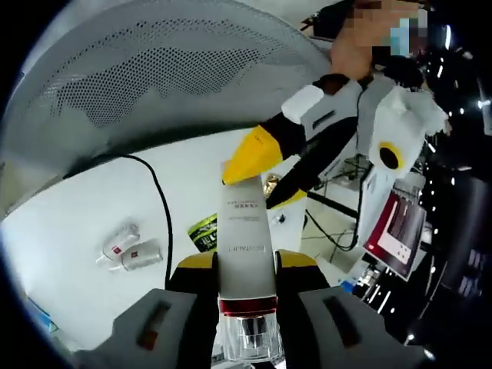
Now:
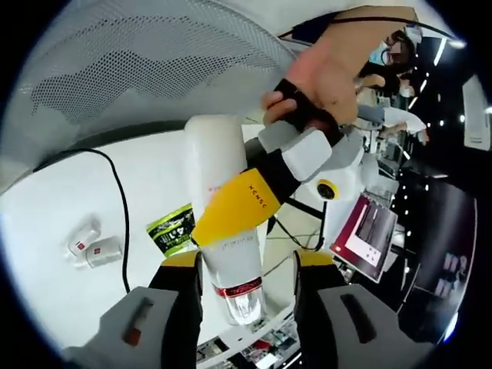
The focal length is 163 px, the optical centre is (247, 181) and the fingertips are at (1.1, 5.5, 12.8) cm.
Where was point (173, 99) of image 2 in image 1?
[202, 100]
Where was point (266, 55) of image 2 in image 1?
[293, 51]
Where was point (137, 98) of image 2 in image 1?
[166, 99]
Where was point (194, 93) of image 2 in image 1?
[223, 93]
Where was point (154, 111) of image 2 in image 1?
[184, 114]
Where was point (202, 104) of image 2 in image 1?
[232, 104]
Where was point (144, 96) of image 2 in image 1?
[173, 97]
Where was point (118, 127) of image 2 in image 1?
[150, 131]
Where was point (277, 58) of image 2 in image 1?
[303, 53]
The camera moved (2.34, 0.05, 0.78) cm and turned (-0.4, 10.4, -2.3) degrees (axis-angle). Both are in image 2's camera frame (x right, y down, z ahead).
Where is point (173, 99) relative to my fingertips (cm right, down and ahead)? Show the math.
Match in image 1: (202, 100)
Lens distortion: too large to triangulate
Estimated depth ≈ 20.5 cm
Right of the camera ≈ -11.2 cm
Down from the camera ≈ -12.4 cm
Offset = (right, down, depth) - fingertips = (-11.2, -12.4, 20.5) - (1.1, 5.5, 12.8) = (-12.3, -17.9, 7.7) cm
Between the fingers? no
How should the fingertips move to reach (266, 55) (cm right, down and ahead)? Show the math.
Match in image 1: (293, 51)
Lens distortion: too large to triangulate
Estimated depth ≈ 14.9 cm
Right of the camera ≈ 2.3 cm
Down from the camera ≈ -14.9 cm
Offset = (right, down, depth) - fingertips = (2.3, -14.9, 14.9) - (1.1, 5.5, 12.8) = (1.2, -20.4, 2.1) cm
Between the fingers? no
